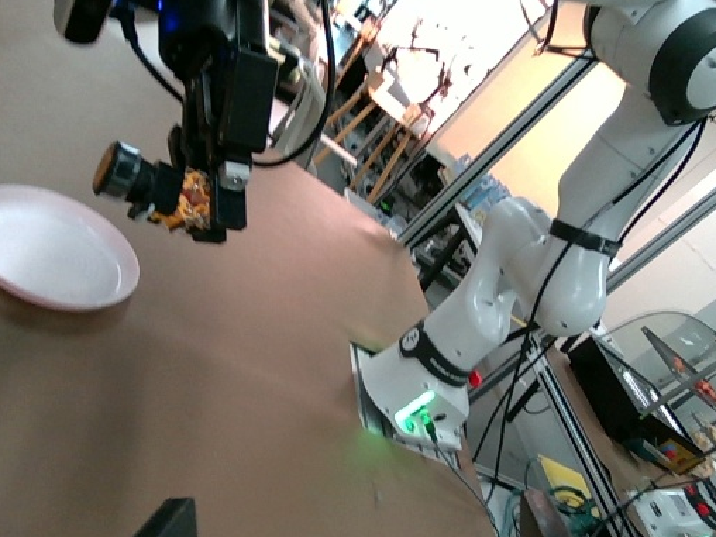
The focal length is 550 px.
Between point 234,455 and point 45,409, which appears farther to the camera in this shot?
point 234,455

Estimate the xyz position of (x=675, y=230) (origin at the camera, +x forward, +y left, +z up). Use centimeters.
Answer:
(165.4, -100.1, 12.1)

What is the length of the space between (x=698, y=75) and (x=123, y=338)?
0.72 metres

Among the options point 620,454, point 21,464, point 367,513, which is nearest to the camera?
point 21,464

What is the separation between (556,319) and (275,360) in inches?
16.76

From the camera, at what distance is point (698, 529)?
1359 millimetres

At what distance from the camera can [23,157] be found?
790 mm

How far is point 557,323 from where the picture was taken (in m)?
0.78

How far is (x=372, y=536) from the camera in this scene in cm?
70.2

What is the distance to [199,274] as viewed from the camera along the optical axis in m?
0.87

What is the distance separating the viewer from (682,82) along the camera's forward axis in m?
0.57

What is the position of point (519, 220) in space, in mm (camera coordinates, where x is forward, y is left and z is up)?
(867, -259, 77)

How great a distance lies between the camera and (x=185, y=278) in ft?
2.75

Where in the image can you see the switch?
(152, 186)

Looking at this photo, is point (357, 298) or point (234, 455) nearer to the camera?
point (234, 455)

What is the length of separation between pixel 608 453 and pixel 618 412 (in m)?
0.22

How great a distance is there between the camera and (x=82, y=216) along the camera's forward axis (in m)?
0.75

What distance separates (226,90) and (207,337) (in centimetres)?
43.9

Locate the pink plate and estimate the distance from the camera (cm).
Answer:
(41, 241), 67.8 cm
